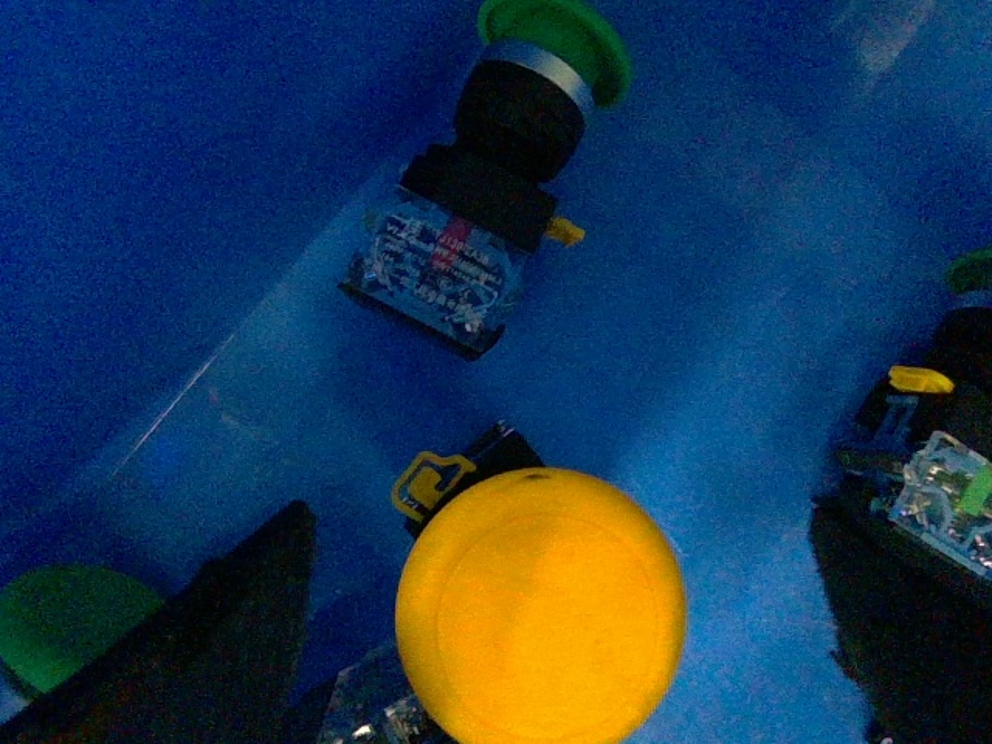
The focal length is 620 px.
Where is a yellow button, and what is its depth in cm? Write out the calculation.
Position in the image: (541, 606)
Opposite edges: (396, 605), (685, 605)
Span in pixels = 685 - 396 = 289 px
Actual span ≈ 3.8 cm
Depth = focal length * actual span / span in pixels = 620 * 3.8 / 289 = 8.2 cm
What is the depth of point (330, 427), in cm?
15.0
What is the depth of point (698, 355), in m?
0.166
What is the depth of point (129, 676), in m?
0.066
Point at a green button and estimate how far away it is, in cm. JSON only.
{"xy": [512, 109], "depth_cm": 12.8}
